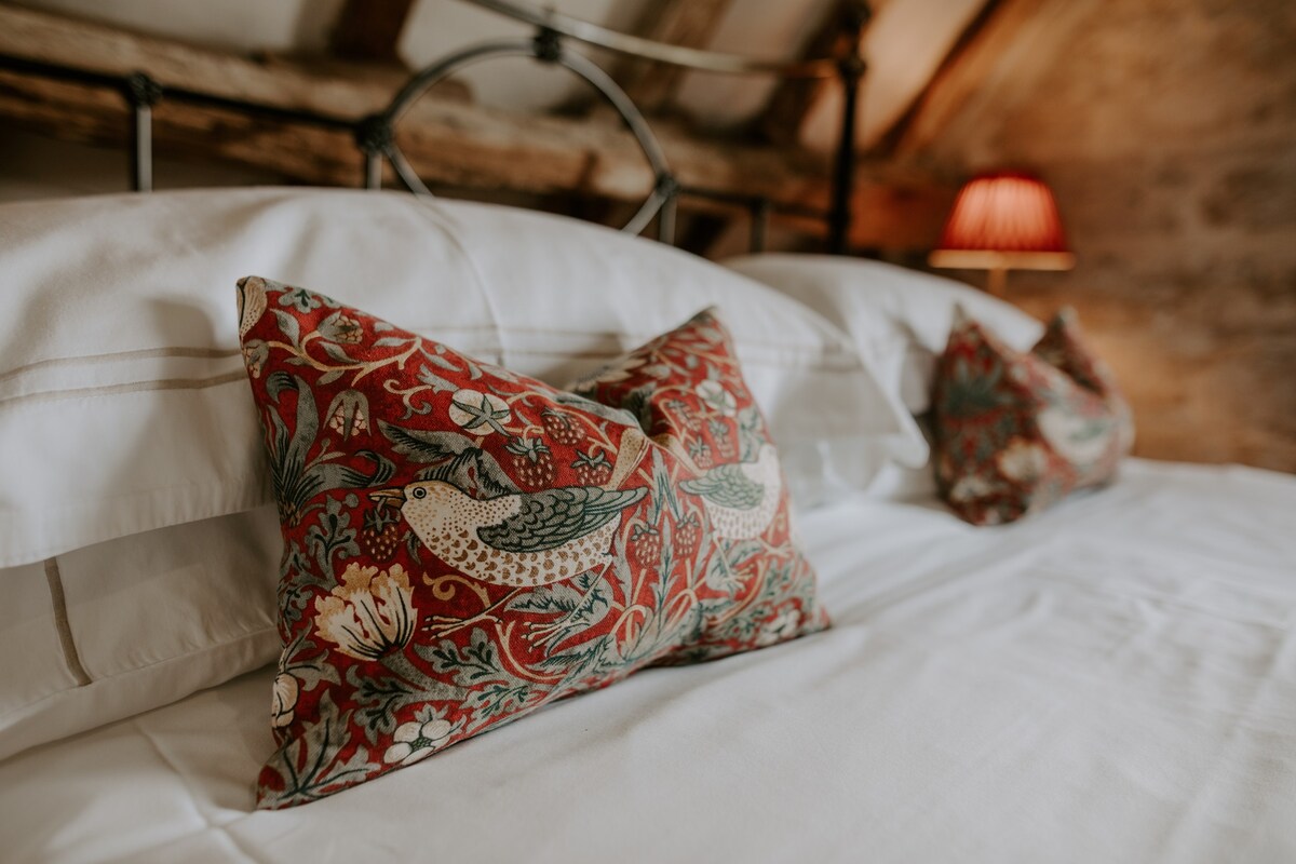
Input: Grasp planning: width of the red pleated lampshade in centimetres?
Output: Around 23 cm.
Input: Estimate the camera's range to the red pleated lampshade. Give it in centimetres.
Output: Around 194 cm.
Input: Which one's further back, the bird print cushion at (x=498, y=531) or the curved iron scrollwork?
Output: The curved iron scrollwork.
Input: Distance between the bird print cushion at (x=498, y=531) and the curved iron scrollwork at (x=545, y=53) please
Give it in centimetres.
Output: Around 86 cm.
